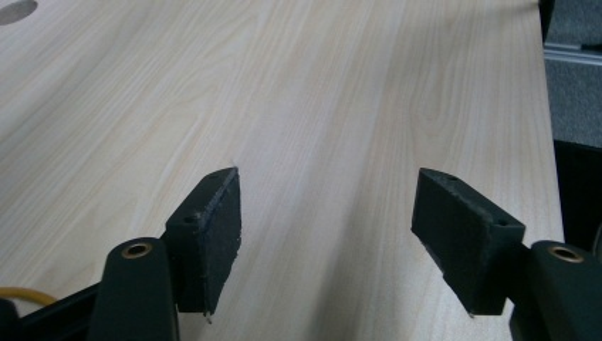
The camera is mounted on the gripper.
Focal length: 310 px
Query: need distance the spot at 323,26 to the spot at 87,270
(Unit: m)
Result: ~0.25 metres
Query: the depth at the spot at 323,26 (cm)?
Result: The depth is 27 centimetres.
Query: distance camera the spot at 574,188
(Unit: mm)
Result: 300 millimetres from the camera.
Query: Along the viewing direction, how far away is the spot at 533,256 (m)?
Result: Its depth is about 0.07 metres.
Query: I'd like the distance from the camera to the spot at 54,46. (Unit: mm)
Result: It's 293 millimetres away.
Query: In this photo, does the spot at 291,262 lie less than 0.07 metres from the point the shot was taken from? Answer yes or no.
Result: no
